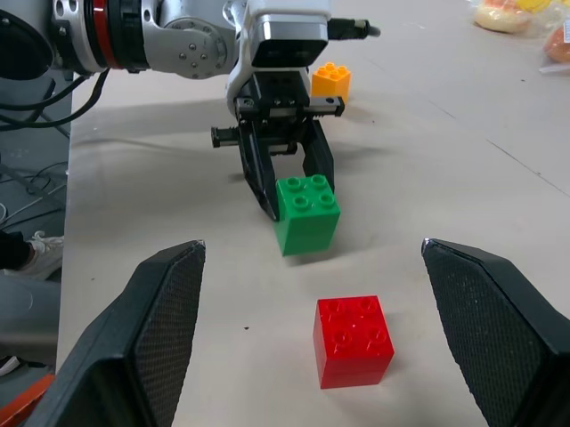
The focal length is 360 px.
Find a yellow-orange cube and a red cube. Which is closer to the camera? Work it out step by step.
Yellow-orange cube: pixel (329, 80), depth ~ 35.8 cm
Red cube: pixel (354, 340), depth ~ 15.2 cm
Compare the depths: 15.2 < 35.8
Closer: red cube
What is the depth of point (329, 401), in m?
0.168
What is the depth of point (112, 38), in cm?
25.3
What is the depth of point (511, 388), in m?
0.065
